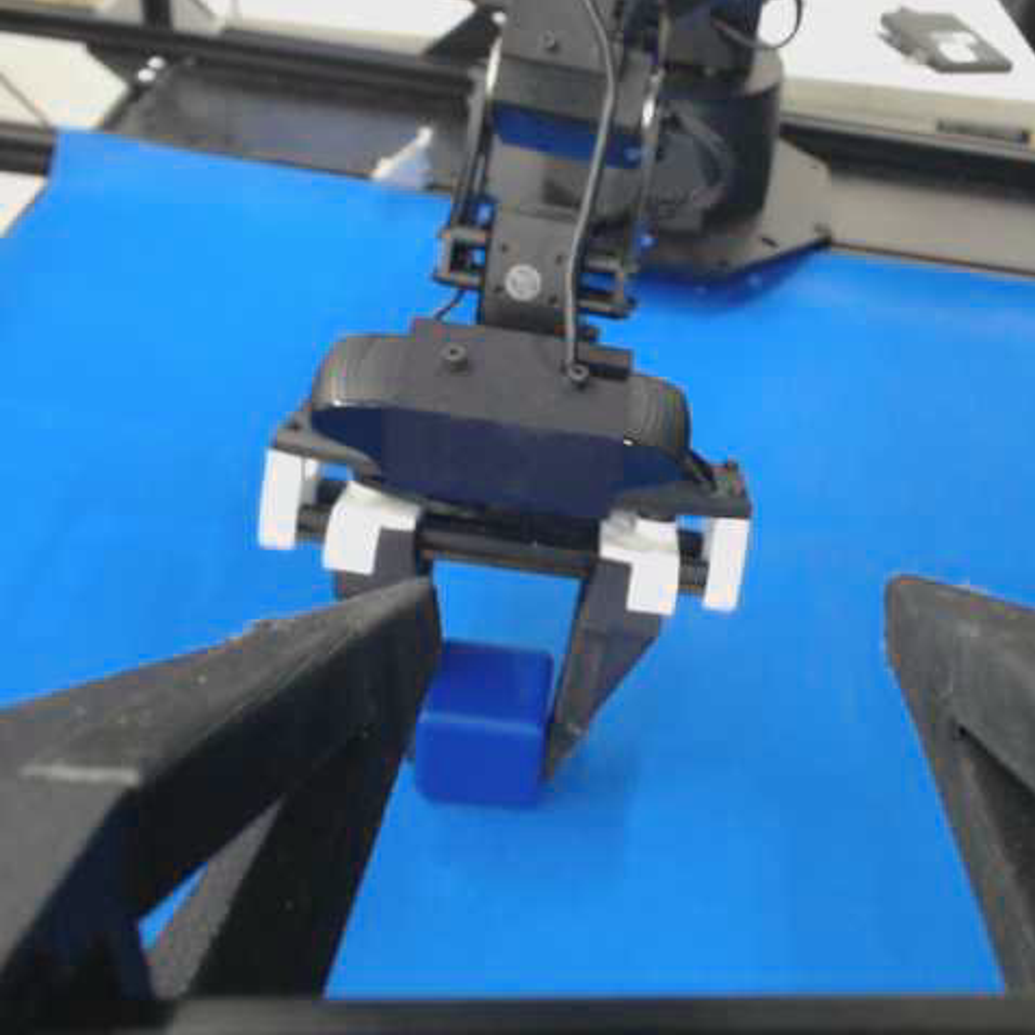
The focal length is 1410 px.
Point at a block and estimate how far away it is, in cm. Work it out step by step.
Location: (481, 726)
Edges: (477, 803), (490, 645)
Span in pixels = sqrt((490 - 477)**2 + (803 - 645)**2) = 159 px
Physical span ~ 5.2 cm
Depth = focal length * physical span / span in pixels = 1410 * 5.2 / 159 = 46.1 cm
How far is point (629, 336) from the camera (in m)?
0.69
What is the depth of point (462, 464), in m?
0.35
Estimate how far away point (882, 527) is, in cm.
61.7
